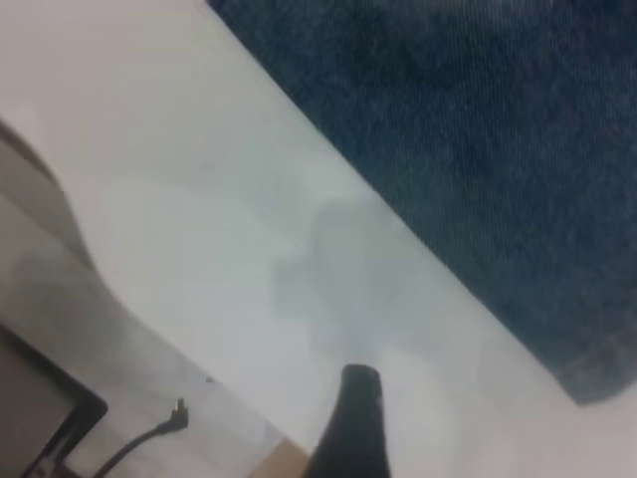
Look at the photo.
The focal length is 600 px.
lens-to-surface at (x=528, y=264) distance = 20.3cm
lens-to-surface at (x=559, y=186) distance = 19.3cm
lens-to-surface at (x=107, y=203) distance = 21.3cm
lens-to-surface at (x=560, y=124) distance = 18.7cm
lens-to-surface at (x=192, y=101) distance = 19.7cm
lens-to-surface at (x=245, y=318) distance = 22.1cm
